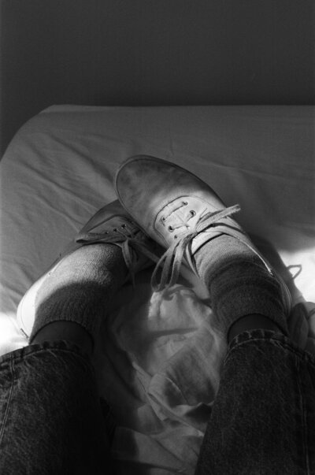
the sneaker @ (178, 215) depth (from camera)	104 cm
